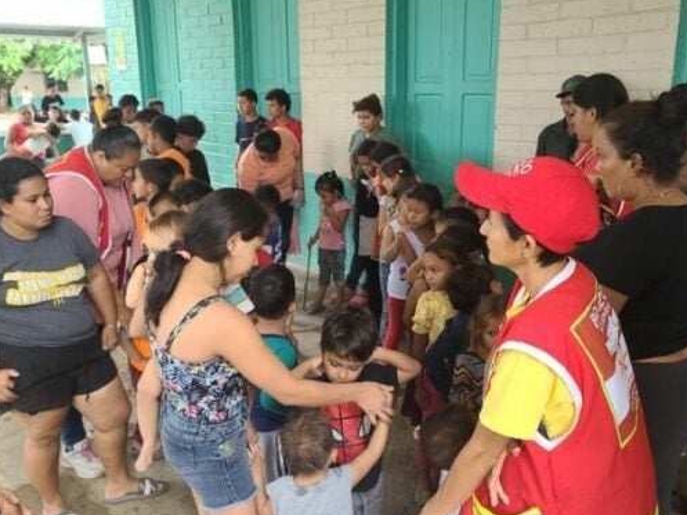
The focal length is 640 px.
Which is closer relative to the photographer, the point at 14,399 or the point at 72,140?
the point at 14,399

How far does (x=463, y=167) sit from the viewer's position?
4.89ft

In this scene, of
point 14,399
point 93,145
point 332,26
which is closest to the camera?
point 14,399

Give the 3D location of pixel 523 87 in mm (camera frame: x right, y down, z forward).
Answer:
(1240, -1172, 4399)

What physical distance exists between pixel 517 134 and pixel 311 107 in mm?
2308

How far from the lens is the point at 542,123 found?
435 cm

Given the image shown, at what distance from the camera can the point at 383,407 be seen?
6.60 feet

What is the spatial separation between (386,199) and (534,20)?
155 cm

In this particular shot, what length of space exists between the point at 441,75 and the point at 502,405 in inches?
163

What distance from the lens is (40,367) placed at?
2570 millimetres

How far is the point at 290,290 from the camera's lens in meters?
2.42

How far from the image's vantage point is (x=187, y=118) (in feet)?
17.2

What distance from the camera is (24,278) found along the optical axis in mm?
2473

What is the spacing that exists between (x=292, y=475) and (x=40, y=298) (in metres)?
1.26

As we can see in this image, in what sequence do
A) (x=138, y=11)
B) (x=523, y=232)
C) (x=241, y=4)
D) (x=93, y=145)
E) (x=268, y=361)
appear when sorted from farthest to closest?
(x=138, y=11), (x=241, y=4), (x=93, y=145), (x=268, y=361), (x=523, y=232)

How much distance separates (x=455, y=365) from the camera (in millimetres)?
2617

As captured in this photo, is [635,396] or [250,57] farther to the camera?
[250,57]

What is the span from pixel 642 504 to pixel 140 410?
5.12 feet

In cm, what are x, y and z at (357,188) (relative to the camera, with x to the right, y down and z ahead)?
(11, -54, 500)

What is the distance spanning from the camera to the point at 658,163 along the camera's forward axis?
5.67ft

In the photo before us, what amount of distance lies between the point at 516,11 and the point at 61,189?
312 centimetres

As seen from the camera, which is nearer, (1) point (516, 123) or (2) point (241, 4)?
(1) point (516, 123)

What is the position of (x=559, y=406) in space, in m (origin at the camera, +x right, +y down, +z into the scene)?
(0.45, 0.31, 1.32)
